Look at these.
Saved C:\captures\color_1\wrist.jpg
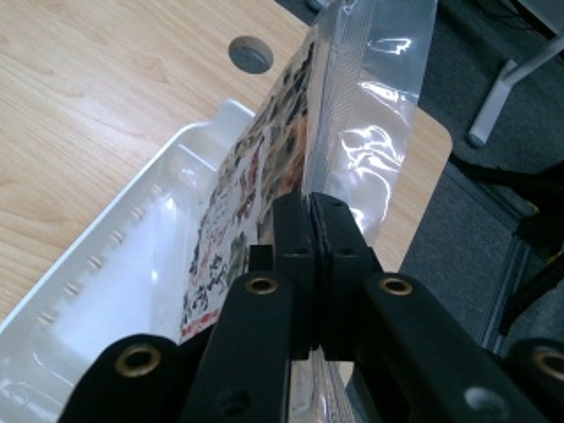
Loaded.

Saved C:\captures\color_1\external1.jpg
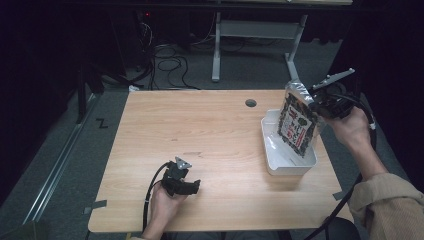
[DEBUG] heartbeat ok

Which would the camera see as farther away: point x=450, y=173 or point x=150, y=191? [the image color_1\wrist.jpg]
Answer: point x=450, y=173
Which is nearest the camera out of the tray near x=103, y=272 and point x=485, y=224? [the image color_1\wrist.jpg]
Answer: tray near x=103, y=272
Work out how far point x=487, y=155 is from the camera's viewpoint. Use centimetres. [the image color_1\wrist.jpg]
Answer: 129.4
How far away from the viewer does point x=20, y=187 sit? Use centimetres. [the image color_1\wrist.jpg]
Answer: 30.0
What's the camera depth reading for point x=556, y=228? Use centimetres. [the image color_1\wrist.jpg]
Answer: 112.0
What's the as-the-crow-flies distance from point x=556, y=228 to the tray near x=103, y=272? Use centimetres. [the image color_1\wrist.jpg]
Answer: 124.5
